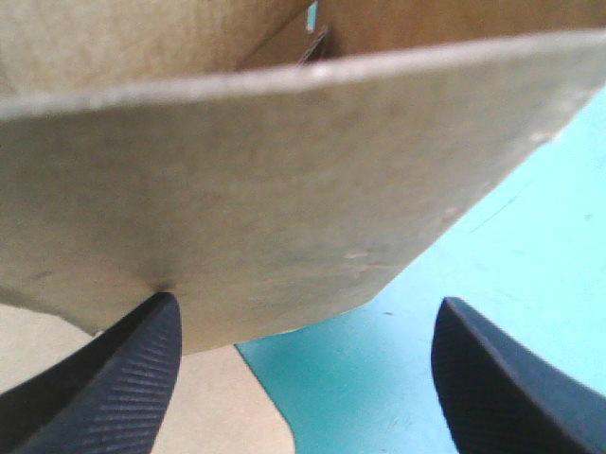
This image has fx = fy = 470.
Can you tell how far the surface at (x=259, y=344) is from the camera?
=> 21.9 cm
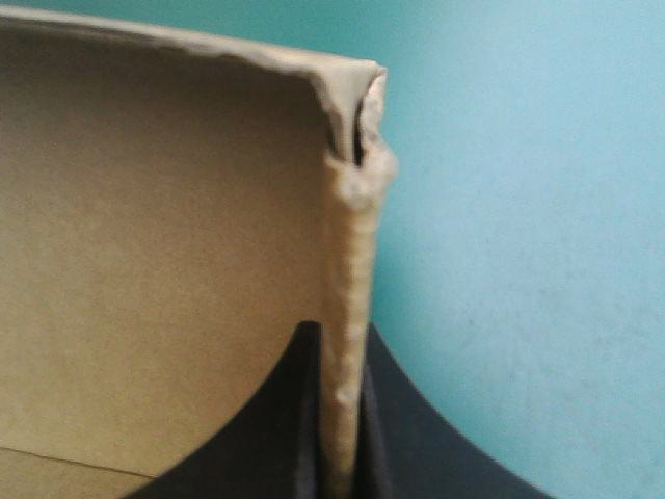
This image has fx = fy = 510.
Can you tell how far the surface at (x=644, y=307) is from the camera?
=> 21.7 cm
